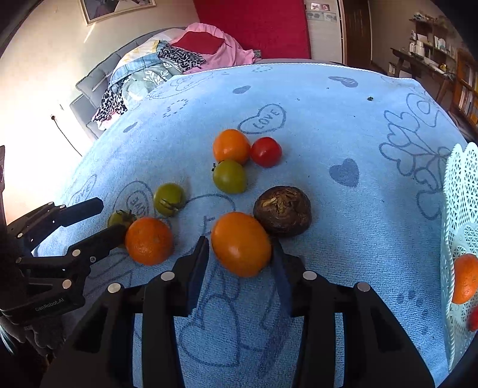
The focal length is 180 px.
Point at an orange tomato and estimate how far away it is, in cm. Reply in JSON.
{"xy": [240, 243], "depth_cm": 9.9}
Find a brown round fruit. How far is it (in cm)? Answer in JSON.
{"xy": [283, 210], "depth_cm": 11.6}
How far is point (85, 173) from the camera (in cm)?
25.5
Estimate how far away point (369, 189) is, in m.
0.132
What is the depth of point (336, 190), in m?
0.141
